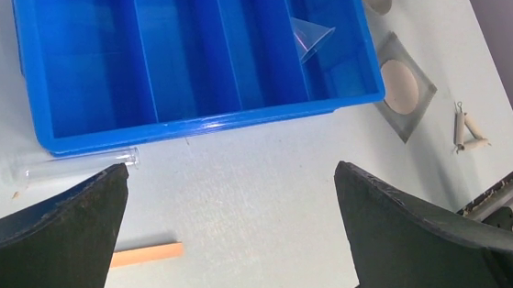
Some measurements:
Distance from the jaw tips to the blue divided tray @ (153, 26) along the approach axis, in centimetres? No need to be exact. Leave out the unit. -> 24
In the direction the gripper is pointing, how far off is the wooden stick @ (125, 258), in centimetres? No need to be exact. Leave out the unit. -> 3
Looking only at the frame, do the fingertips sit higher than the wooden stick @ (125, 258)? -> yes
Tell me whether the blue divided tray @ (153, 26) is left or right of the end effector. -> left
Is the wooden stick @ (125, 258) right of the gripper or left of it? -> left
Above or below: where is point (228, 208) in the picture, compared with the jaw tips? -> below
